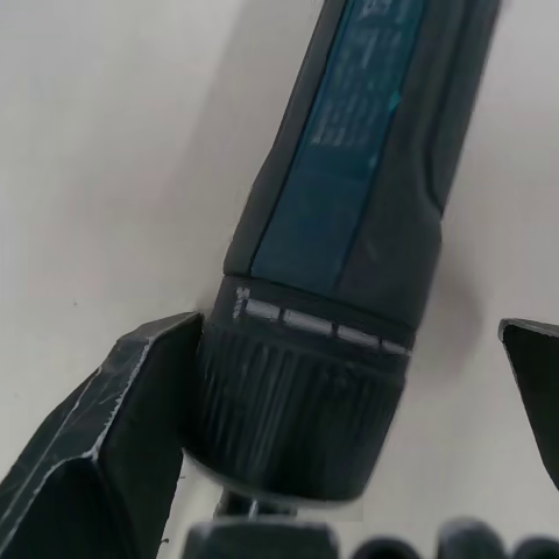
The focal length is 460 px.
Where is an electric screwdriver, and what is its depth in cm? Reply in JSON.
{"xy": [311, 326], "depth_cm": 7.7}
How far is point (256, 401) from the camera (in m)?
0.076
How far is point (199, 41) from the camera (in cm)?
11.0
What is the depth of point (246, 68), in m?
0.110
